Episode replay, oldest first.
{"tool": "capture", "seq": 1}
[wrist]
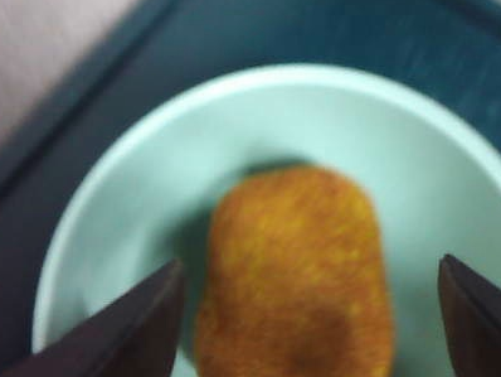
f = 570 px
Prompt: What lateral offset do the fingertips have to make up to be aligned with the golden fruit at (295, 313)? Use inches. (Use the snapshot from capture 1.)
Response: Left: 0.2 in

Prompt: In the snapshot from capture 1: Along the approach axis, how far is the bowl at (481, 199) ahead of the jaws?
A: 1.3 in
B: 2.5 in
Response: A

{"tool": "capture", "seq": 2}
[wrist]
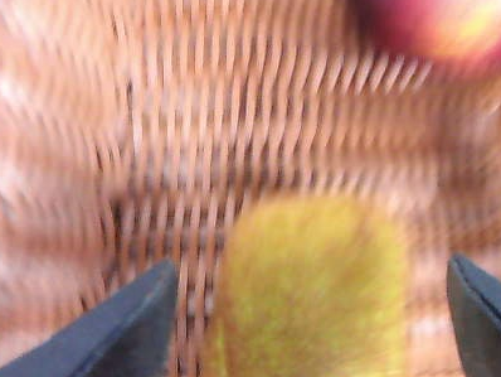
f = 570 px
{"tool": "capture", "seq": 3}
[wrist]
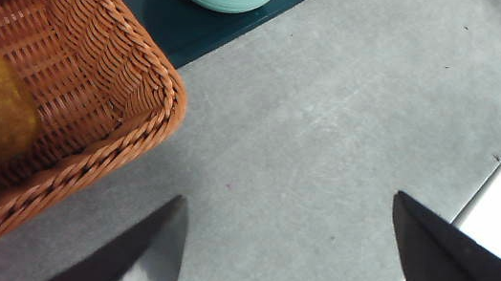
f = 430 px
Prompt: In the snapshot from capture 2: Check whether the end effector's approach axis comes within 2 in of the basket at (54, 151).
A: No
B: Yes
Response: A

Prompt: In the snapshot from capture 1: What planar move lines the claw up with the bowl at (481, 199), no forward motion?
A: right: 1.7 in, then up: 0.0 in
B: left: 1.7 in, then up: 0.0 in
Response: A

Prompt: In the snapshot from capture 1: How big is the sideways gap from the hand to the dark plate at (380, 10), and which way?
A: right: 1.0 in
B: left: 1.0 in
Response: A

